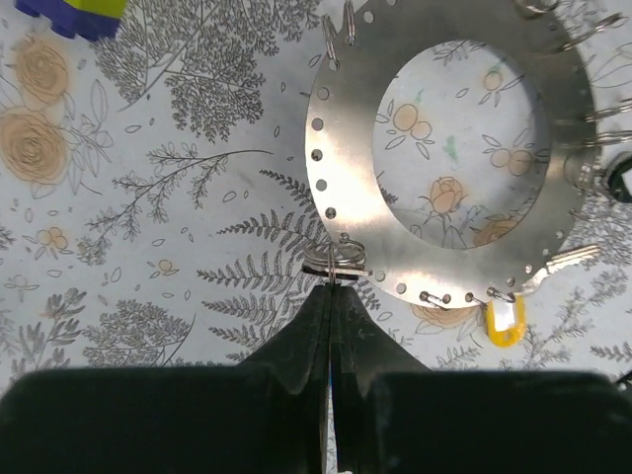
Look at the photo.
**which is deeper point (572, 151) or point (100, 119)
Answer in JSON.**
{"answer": "point (100, 119)"}

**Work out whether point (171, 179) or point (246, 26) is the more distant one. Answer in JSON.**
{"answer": "point (171, 179)"}

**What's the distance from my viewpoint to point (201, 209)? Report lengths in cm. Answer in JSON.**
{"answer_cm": 23.5}

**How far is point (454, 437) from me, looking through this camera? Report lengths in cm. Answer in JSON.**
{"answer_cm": 2.9}

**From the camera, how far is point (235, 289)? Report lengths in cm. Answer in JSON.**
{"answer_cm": 24.9}

